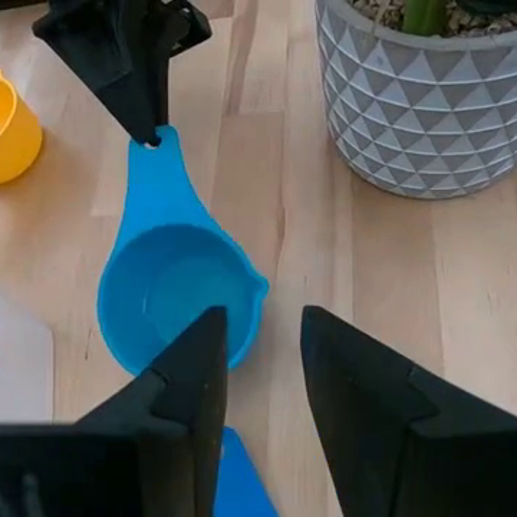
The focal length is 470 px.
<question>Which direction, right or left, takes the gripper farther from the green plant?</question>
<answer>left</answer>
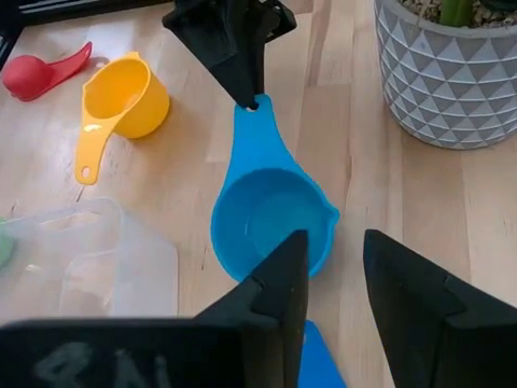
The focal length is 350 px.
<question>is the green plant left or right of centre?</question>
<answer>right</answer>
